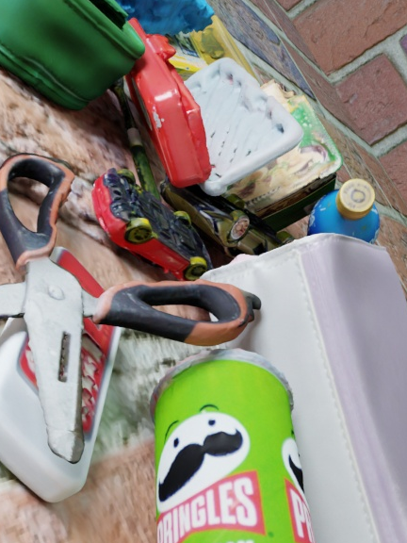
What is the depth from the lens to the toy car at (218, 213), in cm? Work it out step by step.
Edge pixels: (160, 185), (276, 248)
Physical size parallel to the image plane ≈ 10.1 cm
Apparent size = √((276 - 160)² + (248 - 185)²) = 132 px
Focal length ≈ 860 px
Distance from the camera = focal length · physical size / apparent size = 860 · 10.1 / 132 = 65.8 cm
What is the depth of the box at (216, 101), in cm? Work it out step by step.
Edge pixels: (129, 21), (275, 158)
Physical size parallel to the image plane ≈ 14.9 cm
Apparent size = √((275 - 129)² + (158 - 21)²) = 200 px
Distance from the camera = focal length · physical size / apparent size = 860 · 14.9 / 200 = 64.1 cm
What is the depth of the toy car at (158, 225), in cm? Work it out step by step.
Edge pixels: (94, 184), (211, 268)
Physical size parallel to the image plane ≈ 9.1 cm
Apparent size = √((211 - 94)² + (268 - 184)²) = 144 px
Distance from the camera = focal length · physical size / apparent size = 860 · 9.1 / 144 = 54.3 cm
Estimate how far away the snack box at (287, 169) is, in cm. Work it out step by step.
Edge pixels: (305, 95), (236, 204)
Physical size parallel to the image plane ≈ 12.1 cm
Apparent size = √((305 - 236)² + (204 - 95)²) = 129 px
Distance from the camera = focal length · physical size / apparent size = 860 · 12.1 / 129 = 80.7 cm
